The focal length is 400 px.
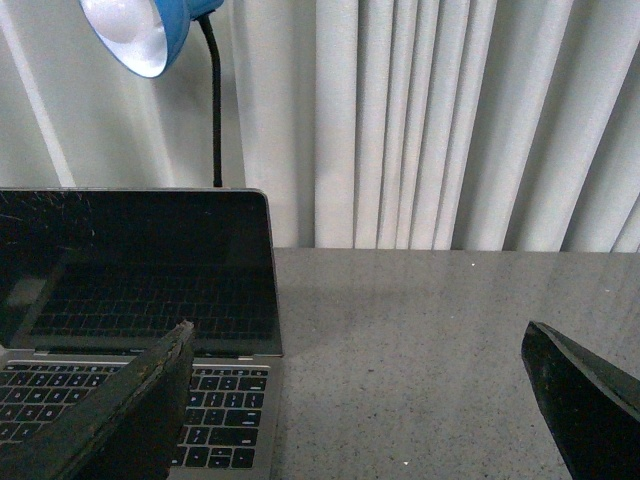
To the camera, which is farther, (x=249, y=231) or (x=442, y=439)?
(x=442, y=439)

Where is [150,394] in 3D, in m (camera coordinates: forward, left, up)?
(0.076, 0.033, -0.029)

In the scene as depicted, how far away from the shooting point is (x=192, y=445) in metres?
0.336

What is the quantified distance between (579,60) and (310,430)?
530 mm

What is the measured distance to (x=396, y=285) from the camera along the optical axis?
541 mm

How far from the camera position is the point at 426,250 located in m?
0.620

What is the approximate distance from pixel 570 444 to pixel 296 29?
50.4 cm

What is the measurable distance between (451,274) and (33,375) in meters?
0.515

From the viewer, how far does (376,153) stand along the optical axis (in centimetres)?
53.2

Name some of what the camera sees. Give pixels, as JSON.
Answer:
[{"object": "laptop", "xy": [141, 271]}]

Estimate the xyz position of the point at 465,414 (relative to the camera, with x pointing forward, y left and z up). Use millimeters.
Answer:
(369, -135, -158)

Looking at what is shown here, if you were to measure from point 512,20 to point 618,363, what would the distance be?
0.408 metres

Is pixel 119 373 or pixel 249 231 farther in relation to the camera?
pixel 249 231

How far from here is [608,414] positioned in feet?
0.244

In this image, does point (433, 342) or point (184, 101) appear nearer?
point (433, 342)

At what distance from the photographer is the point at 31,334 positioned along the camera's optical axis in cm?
40.8

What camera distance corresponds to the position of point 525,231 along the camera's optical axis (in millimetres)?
620

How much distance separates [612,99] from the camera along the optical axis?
0.482m
